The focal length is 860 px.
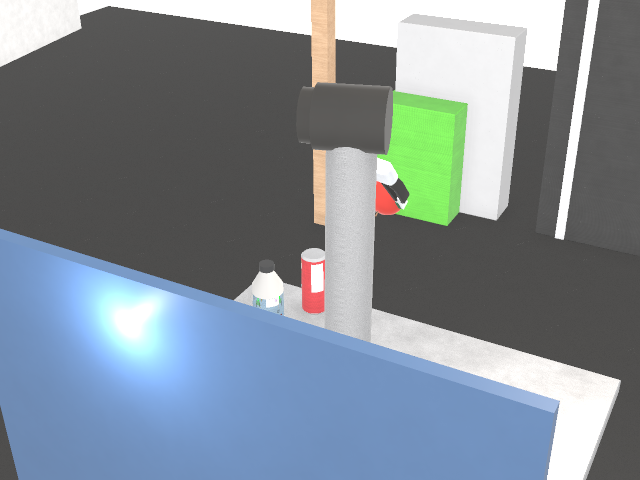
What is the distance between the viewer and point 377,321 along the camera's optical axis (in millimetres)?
1756

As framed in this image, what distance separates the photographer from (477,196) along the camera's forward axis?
3918 mm

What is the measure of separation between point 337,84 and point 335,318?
12.67 inches

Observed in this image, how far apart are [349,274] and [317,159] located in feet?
8.664

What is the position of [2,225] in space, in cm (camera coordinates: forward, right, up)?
(393.5, -146.0, 6.7)

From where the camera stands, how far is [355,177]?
1.086 m

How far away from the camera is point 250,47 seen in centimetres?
632.5

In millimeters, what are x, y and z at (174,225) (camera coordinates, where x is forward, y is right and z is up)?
(3920, -667, 66)

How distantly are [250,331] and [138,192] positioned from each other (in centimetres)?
338.2

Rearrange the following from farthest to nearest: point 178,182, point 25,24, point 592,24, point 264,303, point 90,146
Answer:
point 25,24, point 90,146, point 178,182, point 592,24, point 264,303

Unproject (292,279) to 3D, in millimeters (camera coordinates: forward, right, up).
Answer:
(3504, -113, -162)

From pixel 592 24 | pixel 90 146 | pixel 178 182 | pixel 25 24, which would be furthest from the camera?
pixel 25 24

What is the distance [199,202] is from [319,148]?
3.092m

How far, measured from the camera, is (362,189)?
1.096 metres

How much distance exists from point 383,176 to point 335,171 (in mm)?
320

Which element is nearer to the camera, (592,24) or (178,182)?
(592,24)

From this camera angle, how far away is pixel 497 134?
3735 millimetres

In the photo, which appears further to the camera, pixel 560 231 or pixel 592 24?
pixel 560 231

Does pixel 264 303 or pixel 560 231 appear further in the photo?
pixel 560 231

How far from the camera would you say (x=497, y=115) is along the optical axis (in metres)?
3.696

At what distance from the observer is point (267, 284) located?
1.656m

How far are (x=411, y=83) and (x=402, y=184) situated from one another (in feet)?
8.112

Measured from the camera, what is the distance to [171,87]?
5570mm
